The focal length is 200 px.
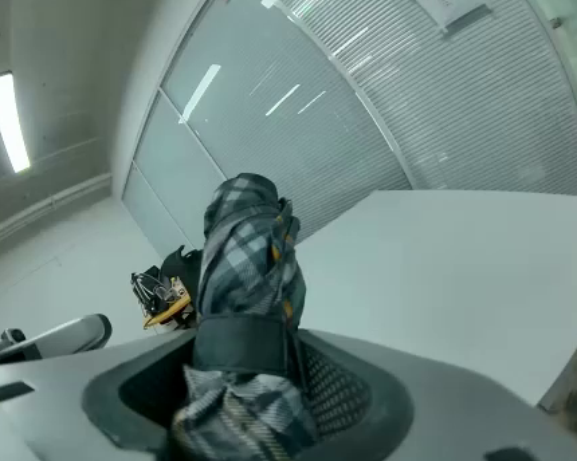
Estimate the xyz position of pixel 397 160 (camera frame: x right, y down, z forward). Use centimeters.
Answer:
(57.5, -35.5, 98.8)

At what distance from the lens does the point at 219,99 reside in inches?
45.03

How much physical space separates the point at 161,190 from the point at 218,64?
1.353 m

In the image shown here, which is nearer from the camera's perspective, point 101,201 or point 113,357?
point 113,357

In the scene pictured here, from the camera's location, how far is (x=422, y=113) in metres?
0.826

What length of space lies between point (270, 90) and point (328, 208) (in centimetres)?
78.6

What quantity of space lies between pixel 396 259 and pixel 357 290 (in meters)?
0.128

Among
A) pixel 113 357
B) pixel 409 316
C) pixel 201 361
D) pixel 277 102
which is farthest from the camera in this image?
pixel 277 102

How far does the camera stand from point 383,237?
62.4 centimetres

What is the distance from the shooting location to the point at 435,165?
91.9 cm

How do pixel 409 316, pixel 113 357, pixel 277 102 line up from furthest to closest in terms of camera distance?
pixel 277 102
pixel 409 316
pixel 113 357

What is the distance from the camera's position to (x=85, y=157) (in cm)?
167.9

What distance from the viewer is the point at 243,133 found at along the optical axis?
1.215 metres

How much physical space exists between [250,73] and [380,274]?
1228mm

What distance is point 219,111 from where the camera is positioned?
3.902 feet

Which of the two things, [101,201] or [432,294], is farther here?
[101,201]

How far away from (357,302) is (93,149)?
10.065 feet

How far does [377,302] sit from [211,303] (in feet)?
1.372

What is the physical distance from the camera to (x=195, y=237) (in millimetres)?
1949

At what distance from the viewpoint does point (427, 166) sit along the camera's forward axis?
0.938m

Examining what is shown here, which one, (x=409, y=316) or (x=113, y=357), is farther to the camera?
(x=409, y=316)

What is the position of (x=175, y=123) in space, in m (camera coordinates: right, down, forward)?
(-0.888, -0.870, 1.348)

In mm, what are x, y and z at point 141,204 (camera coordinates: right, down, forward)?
(-1786, -317, 2070)
